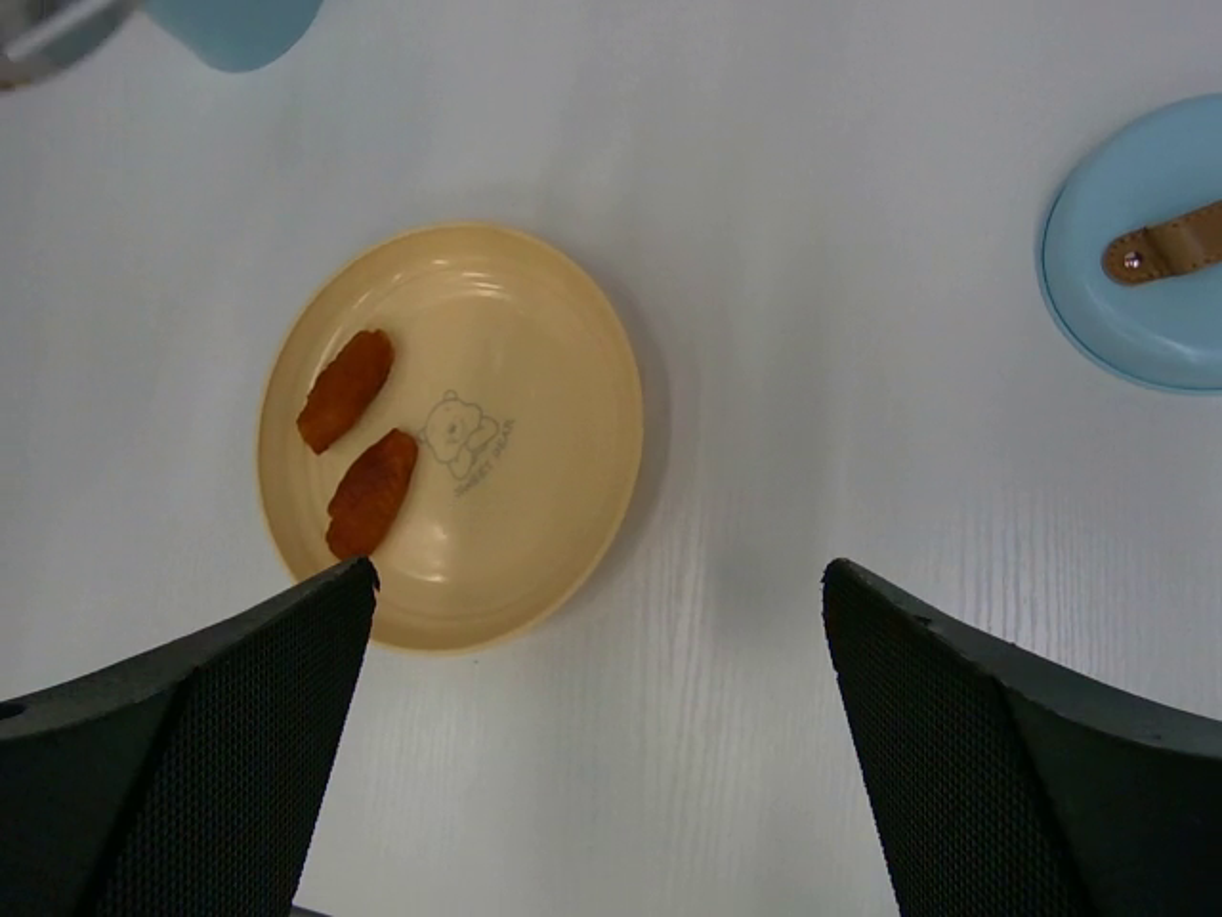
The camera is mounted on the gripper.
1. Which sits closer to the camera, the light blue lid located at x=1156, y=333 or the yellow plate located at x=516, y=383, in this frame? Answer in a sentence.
Between the light blue lid located at x=1156, y=333 and the yellow plate located at x=516, y=383, the lens is nearest to the light blue lid.
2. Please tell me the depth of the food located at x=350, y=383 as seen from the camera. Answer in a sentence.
The distance between the lens and the food located at x=350, y=383 is 0.365 m.
